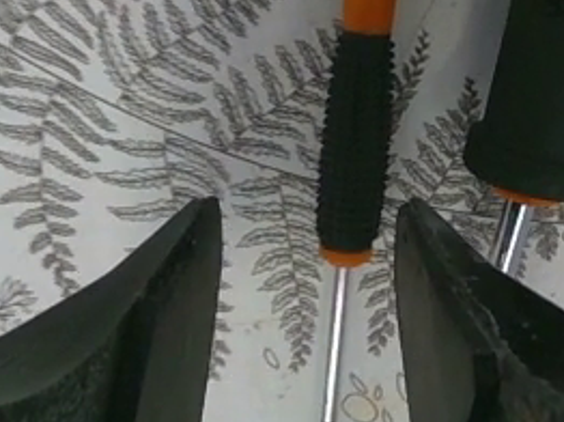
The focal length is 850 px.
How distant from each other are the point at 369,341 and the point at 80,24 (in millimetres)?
89

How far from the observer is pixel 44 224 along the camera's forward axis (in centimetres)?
18.4

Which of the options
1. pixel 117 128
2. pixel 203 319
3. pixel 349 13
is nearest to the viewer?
pixel 203 319

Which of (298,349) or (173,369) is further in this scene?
(298,349)

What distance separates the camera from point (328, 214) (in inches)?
6.50

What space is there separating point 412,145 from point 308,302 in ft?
0.133

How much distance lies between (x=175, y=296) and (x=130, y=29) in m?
0.082

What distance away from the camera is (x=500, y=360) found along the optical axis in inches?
3.04

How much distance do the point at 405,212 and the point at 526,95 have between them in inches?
1.24

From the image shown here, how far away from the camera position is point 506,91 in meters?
0.144

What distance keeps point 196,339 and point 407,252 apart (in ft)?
0.101

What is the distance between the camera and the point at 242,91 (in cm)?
16.8

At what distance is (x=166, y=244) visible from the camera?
11.7 cm

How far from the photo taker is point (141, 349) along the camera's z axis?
84 millimetres

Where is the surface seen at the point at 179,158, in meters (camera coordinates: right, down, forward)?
(-0.021, -0.011, 0.175)

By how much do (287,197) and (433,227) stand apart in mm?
56

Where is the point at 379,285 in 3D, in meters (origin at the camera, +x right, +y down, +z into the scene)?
(0.020, 0.015, 0.178)

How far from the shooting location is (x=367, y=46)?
0.152 m

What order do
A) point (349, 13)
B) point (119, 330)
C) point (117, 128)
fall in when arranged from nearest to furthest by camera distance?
point (119, 330)
point (349, 13)
point (117, 128)

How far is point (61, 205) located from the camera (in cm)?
18.2

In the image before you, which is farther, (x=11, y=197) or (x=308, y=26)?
(x=11, y=197)

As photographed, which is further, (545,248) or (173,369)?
(545,248)

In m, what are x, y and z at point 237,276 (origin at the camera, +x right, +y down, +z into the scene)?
(-0.009, 0.013, 0.182)
